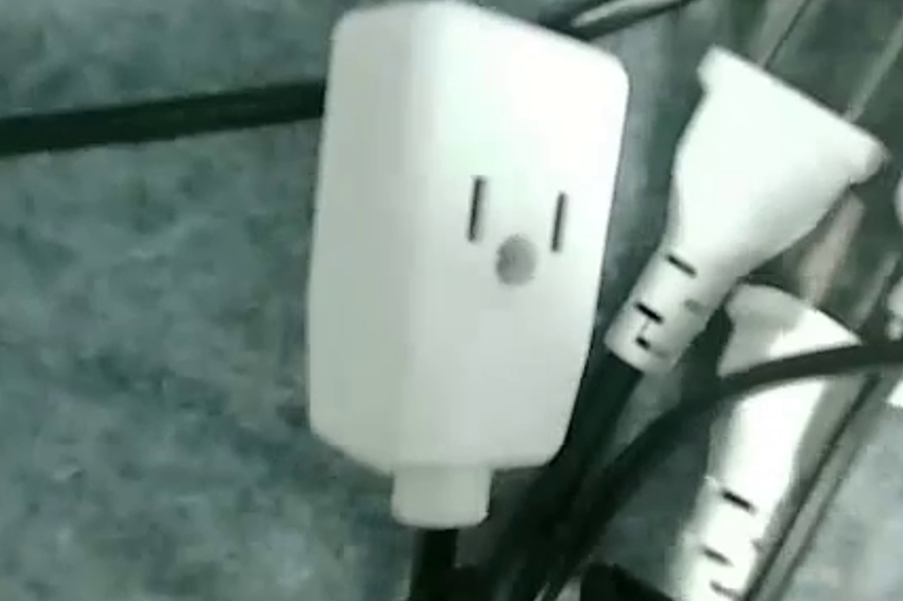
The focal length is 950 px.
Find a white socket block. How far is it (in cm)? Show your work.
Location: (471, 245)
Edge pixels: (415, 526), (489, 10)
Size in the image = √((489 - 415)² + (526 - 10)²) = 521 px
Real size ≈ 5.8 cm
Depth = focal length · real size / size in the image = 950 · 5.8 / 521 = 10.6 cm
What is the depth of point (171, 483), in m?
0.13
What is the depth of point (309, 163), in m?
0.12
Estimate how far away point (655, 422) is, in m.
0.12
